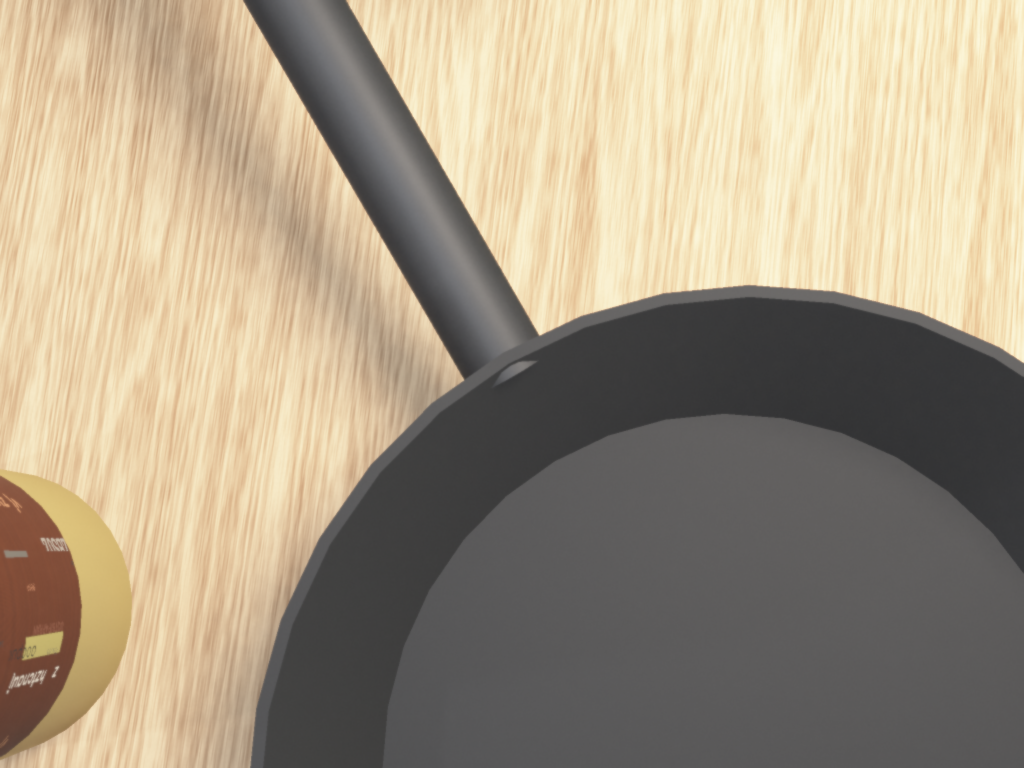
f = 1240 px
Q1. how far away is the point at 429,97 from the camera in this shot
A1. about 35.6 cm

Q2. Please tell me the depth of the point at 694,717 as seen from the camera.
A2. about 32.8 cm

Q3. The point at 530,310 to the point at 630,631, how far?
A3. about 9.2 cm

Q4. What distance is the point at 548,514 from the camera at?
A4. about 33.6 cm

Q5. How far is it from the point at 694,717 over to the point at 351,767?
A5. about 9.0 cm

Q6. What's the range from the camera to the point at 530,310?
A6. about 34.7 cm

